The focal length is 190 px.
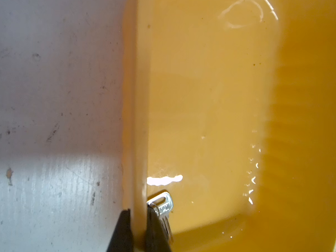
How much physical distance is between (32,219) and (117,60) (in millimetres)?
114

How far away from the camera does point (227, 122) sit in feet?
0.551

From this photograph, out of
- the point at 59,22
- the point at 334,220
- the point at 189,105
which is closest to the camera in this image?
the point at 59,22

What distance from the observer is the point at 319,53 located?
0.527 feet

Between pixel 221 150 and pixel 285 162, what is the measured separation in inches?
2.45

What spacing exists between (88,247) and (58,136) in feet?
0.283

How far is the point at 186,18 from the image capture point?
0.129 meters

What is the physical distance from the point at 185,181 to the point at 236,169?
0.053 m

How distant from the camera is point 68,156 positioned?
116 millimetres

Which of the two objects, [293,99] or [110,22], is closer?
[110,22]

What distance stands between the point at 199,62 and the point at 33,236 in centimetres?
16.4

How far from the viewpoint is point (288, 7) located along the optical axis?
159mm

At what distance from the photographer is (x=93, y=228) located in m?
0.138

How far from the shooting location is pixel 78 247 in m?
0.136

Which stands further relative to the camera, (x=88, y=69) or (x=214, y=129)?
(x=214, y=129)

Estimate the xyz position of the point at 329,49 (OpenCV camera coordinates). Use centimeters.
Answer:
(11.6, -5.3, 15.6)

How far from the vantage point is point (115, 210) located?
14.3cm

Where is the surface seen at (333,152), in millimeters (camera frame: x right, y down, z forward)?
(123, 18, 167)

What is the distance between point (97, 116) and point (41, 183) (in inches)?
2.16

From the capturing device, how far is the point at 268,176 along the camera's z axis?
200 mm

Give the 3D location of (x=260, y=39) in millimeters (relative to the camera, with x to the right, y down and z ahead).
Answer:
(72, -66, 163)

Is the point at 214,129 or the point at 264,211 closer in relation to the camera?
the point at 214,129

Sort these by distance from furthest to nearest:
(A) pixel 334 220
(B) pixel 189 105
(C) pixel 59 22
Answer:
(A) pixel 334 220 → (B) pixel 189 105 → (C) pixel 59 22
